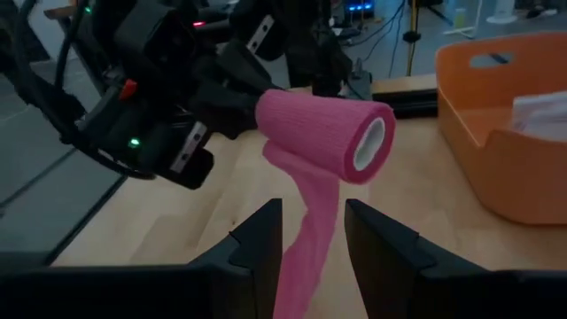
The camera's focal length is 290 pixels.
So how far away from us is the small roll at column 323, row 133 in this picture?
Its depth is about 5.6 in.
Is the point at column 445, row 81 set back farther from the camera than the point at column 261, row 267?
Yes.
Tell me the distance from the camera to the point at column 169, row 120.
About 9.7 in from the camera.
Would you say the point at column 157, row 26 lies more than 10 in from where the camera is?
No.
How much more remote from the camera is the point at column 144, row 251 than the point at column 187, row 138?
5.0 in behind.
